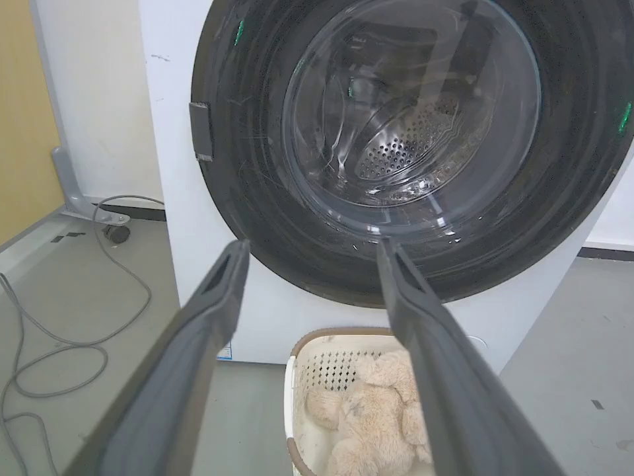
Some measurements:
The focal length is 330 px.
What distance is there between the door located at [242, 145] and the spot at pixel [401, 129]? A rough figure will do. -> 21 centimeters
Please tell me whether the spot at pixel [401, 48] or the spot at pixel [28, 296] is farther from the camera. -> the spot at pixel [28, 296]
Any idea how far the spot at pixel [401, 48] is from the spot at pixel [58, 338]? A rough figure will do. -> 84 centimeters
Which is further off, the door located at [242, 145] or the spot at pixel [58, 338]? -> the spot at pixel [58, 338]
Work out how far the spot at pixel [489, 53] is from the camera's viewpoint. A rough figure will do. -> 36 centimeters
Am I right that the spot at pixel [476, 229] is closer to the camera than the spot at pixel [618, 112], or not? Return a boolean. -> false
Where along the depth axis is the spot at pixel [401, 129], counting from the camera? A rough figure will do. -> 43 centimeters
